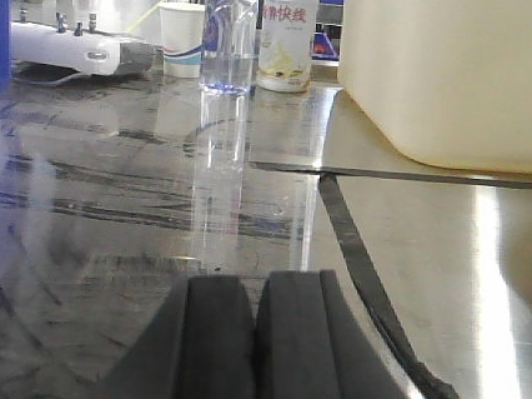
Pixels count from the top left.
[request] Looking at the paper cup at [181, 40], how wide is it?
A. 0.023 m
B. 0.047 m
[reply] B
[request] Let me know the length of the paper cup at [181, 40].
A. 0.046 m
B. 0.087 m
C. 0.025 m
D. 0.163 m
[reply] B
